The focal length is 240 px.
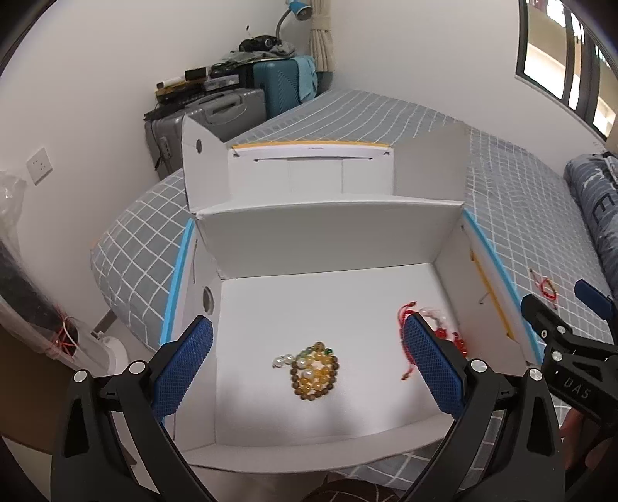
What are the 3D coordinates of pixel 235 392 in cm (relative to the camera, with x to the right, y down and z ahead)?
(-8.1, 15.7, 22.6)

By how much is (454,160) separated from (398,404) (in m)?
0.327

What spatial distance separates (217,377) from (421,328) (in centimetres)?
23.9

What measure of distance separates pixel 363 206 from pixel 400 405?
23.3 cm

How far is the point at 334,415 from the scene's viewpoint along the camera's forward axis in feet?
0.697

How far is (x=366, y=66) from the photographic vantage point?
931 millimetres

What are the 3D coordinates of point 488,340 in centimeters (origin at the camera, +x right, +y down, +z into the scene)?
(22.1, 10.6, 21.3)

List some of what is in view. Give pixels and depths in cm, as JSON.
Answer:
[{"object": "box", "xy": [328, 235], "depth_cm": 28.1}]

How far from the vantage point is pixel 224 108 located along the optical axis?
694 mm

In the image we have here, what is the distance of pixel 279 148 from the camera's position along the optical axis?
0.434 m

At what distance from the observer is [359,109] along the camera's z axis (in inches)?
35.35

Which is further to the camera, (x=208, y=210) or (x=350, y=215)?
(x=350, y=215)

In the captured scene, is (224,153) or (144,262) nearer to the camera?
(144,262)

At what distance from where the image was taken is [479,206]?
494mm

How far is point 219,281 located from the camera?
0.309 metres

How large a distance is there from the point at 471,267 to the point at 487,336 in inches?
3.62

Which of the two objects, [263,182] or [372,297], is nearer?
[372,297]

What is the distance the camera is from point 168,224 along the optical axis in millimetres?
392
